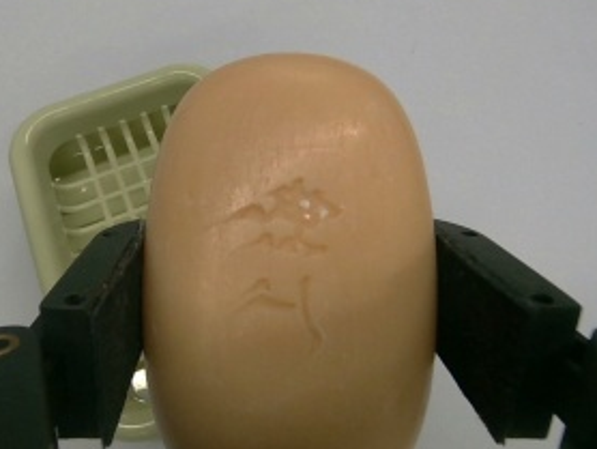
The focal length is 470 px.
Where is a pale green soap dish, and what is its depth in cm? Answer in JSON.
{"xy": [84, 151], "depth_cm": 18.2}
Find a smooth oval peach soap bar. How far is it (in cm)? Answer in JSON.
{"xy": [288, 314], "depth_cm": 7.5}
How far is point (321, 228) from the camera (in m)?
0.076
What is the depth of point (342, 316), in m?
0.075
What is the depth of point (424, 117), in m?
0.207
